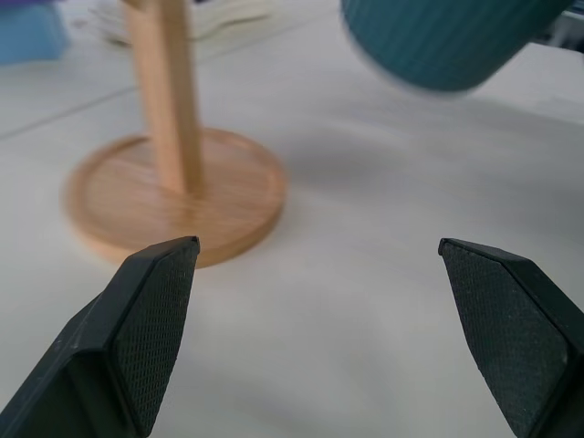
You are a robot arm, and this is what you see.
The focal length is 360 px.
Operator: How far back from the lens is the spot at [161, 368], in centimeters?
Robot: 7 cm.
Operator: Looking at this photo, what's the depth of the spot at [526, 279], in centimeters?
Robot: 7 cm.
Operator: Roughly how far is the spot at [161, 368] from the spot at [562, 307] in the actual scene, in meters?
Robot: 0.08 m.
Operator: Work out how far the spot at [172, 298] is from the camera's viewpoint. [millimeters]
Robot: 82 mm.
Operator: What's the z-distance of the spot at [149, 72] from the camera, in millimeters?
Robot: 165 mm.
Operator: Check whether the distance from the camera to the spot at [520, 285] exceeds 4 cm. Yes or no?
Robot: Yes.
